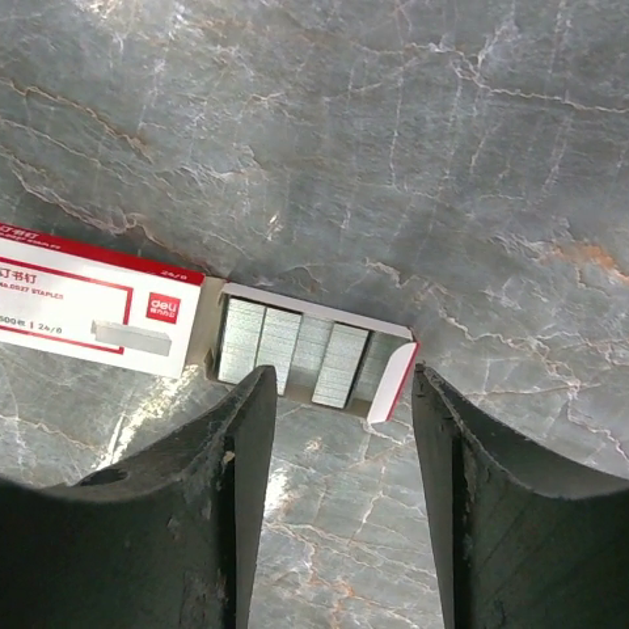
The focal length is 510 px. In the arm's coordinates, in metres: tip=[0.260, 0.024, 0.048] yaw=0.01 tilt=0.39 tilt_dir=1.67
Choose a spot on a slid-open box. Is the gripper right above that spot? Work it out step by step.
Slid-open box: at (51, 294)
Where the gripper would land: (346, 325)
Gap right in the image ≈ -0.094 m
Gap up in the image ≈ 0.016 m
Image right, in the arm's axes = (cos(yaw), sin(yaw)) = (cos(0.01), sin(0.01)) = (1.000, 0.010)
Image up, in the arm's axes = (-sin(yaw), cos(yaw)) = (-0.010, 1.000)
Move = gap right × image right + gap up × image up = -0.094 × (1.000, 0.010) + 0.016 × (-0.010, 1.000) = (-0.094, 0.015) m
Goal = tip + move = (0.260, 0.024) + (-0.094, 0.015) = (0.166, 0.039) m
Length of the move = √((-0.094)² + 0.015²) = 0.095 m
Lined up (within 0.02 m)? 0.095 ≥ 0.02, so no
